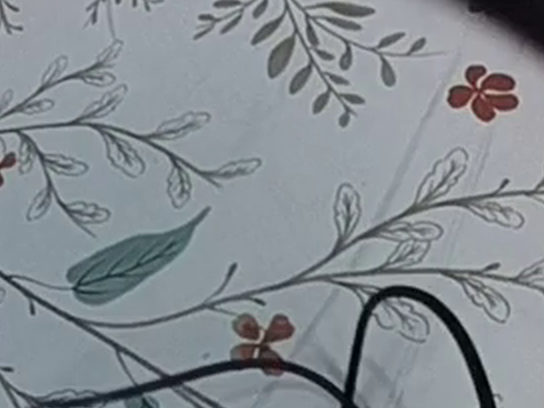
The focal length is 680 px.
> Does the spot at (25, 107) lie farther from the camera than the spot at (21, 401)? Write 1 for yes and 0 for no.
1
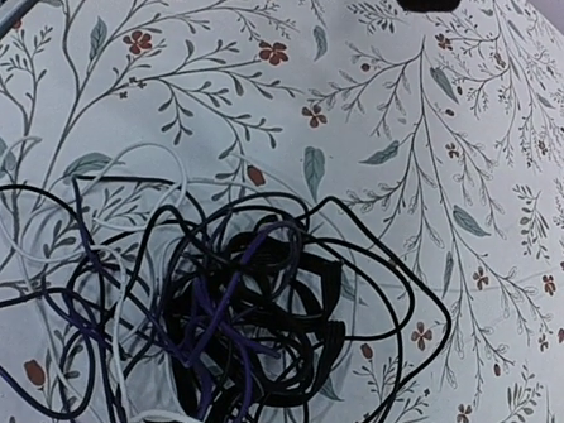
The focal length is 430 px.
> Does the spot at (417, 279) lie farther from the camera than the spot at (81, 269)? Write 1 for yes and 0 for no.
1
